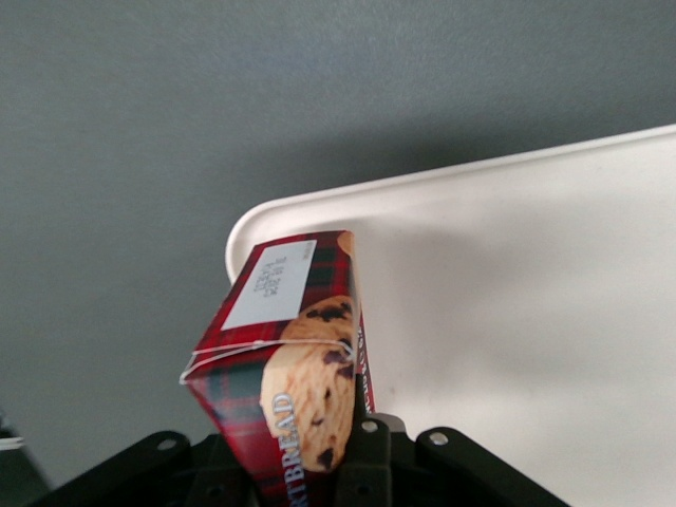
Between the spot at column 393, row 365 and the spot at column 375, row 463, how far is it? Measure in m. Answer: Roughly 0.145 m.
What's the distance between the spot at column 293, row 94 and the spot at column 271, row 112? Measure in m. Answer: They're about 0.013 m apart.
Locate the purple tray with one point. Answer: There isn't a purple tray in this view.
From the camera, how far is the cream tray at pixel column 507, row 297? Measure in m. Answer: The camera is 0.216 m from the cream tray at pixel column 507, row 297.
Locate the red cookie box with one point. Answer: column 290, row 350
